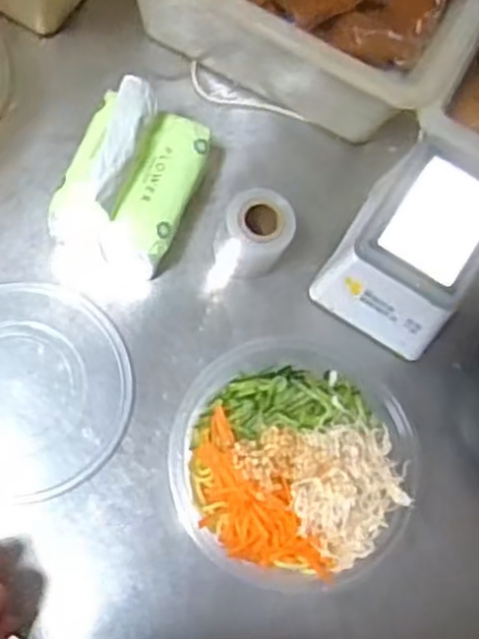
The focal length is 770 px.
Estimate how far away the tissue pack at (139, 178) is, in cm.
58.1
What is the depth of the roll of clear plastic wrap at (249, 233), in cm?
60.4
